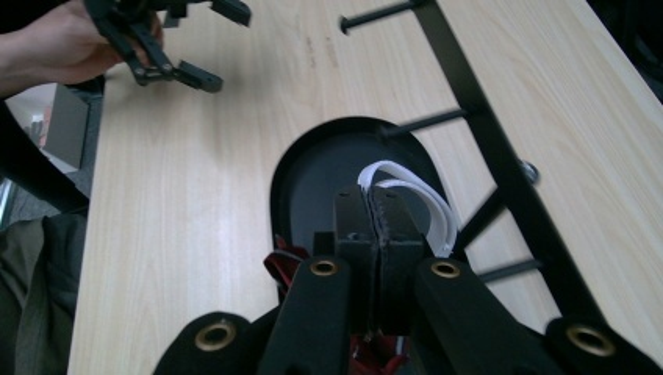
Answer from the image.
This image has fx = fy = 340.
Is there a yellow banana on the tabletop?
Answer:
No, there is no banana on the tabletop.
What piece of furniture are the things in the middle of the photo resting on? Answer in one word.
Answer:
Table
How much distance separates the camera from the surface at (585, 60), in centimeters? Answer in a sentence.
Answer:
Its depth is about 37.4 centimeters.
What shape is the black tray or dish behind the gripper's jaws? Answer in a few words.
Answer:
Round, with a raised rim
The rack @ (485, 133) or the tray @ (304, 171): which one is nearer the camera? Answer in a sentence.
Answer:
The nearer one is the rack.
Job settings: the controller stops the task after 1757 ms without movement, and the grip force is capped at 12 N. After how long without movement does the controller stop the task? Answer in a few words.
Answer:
1757 ms
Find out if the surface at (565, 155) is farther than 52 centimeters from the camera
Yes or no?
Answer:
no
